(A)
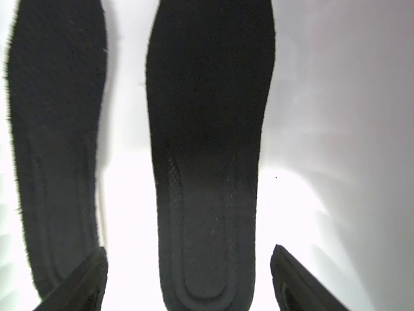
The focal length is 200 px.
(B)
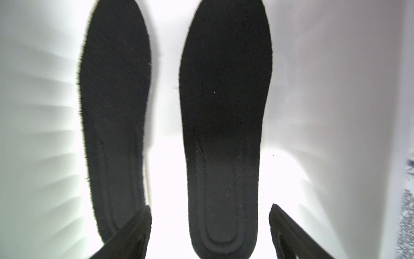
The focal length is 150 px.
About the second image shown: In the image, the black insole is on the left.
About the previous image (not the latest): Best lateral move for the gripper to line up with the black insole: left.
